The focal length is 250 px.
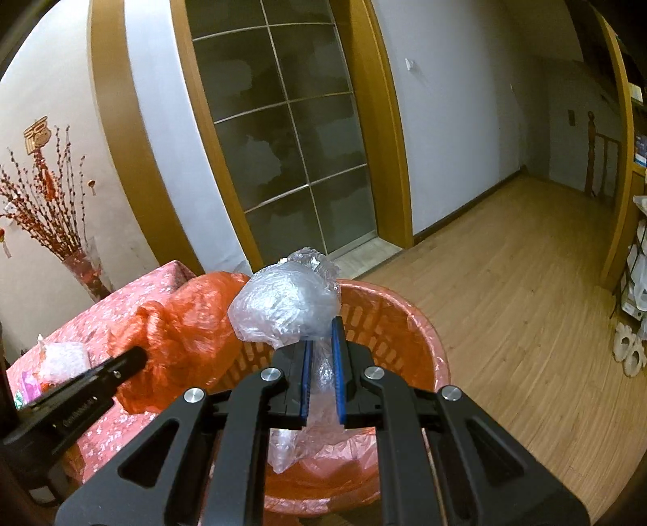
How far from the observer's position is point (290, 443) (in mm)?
110

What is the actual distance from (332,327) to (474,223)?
2084 millimetres

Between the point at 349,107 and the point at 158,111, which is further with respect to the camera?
the point at 349,107

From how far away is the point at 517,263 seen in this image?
1.262 m

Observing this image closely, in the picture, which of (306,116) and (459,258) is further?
(459,258)

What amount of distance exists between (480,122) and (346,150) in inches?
54.12

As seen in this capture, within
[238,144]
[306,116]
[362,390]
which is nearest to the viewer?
[362,390]

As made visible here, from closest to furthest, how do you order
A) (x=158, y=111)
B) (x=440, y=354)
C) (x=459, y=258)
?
(x=440, y=354) → (x=158, y=111) → (x=459, y=258)

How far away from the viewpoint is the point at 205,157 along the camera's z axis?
82.5 cm

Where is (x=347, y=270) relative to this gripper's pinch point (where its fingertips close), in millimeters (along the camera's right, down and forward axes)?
(158, 6, 1476)

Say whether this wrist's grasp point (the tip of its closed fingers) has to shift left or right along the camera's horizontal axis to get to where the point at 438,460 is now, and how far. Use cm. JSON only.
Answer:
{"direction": "right", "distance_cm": 3.2}

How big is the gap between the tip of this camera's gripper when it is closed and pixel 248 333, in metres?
0.040

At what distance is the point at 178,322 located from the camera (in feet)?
0.528

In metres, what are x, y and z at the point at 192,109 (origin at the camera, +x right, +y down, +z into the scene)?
(-0.489, -0.580, 0.712)

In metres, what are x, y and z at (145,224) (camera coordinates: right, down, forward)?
(-0.687, -0.150, 0.784)

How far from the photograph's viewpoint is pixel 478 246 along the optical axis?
4.928ft

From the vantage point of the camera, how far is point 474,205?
197.5 cm

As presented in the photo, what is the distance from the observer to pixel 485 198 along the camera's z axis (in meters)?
2.069

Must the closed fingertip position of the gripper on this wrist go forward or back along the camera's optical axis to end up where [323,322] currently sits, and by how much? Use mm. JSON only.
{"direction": "back", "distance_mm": 24}

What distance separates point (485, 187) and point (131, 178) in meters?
2.693

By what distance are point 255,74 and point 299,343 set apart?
4.556ft

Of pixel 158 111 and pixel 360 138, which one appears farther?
pixel 360 138

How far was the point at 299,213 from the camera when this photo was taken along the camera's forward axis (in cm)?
146.2

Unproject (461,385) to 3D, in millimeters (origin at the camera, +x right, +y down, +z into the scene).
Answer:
(565, 496, 809)

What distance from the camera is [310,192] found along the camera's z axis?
1447 millimetres

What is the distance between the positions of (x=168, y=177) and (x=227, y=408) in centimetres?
98.0

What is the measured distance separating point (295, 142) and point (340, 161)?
0.323 meters
